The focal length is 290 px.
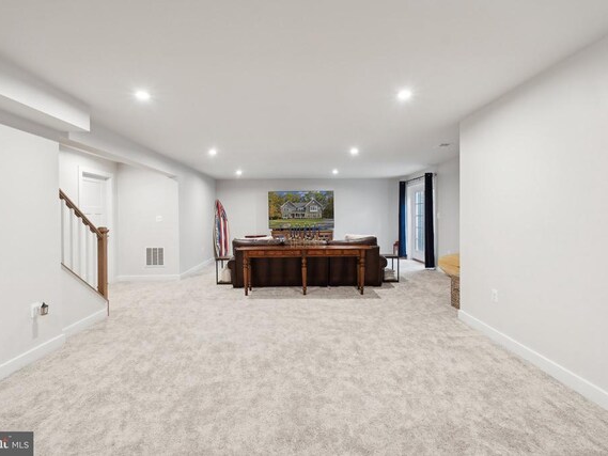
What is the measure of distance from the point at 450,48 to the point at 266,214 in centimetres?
698

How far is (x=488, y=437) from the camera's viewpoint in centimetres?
157

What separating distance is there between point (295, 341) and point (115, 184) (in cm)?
482

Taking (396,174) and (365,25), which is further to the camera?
(396,174)

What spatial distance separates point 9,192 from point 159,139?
204 cm

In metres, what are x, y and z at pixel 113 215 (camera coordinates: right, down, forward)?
(-3.57, -0.24, 5.47)

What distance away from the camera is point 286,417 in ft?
5.67

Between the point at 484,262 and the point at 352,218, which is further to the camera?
the point at 352,218

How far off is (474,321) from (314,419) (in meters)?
2.20

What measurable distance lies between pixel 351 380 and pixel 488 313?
66.0 inches

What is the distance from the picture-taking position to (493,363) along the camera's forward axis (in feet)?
7.73

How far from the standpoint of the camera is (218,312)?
12.2 ft

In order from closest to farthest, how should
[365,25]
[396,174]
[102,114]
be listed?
[365,25] → [102,114] → [396,174]

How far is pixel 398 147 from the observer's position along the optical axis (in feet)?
15.8

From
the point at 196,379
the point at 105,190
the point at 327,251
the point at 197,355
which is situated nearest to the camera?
the point at 196,379

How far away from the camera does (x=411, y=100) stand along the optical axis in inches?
112

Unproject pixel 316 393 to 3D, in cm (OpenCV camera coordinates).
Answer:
(8, 110, 196)

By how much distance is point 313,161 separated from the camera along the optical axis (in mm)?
5959

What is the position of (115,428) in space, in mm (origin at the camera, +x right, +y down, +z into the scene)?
(-1048, 1118, 1626)

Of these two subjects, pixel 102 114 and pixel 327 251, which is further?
pixel 327 251

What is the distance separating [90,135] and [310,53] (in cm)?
268

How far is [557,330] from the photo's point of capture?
215cm

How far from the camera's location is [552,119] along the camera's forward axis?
2.16m
